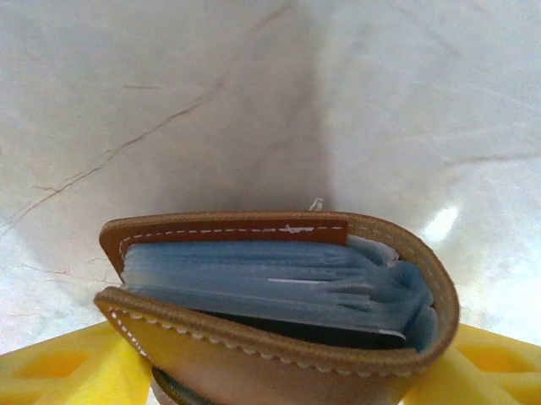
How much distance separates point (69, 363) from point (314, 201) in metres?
0.067

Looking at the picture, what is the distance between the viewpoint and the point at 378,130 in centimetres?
7.1

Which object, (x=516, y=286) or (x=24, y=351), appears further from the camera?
(x=516, y=286)

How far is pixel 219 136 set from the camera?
7.7 centimetres

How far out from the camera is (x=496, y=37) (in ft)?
0.189

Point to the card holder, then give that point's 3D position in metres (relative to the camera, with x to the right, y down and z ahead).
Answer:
(279, 354), at (0.002, 0.026, 0.056)

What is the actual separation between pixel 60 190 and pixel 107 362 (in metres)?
0.053

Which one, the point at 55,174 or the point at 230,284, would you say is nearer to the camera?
the point at 230,284

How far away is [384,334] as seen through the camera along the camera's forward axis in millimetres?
61

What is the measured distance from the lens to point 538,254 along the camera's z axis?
85 mm

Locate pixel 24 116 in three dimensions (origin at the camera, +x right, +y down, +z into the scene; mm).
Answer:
(-60, -21, 81)

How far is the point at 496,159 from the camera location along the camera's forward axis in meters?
0.071

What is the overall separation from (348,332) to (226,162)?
0.047 metres

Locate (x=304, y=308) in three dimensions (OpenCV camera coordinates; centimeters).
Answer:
(0.7, 2.0, 6.3)

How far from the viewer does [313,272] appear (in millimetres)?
65

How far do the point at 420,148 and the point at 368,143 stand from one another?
0.011 meters

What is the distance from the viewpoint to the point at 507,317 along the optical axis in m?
0.101
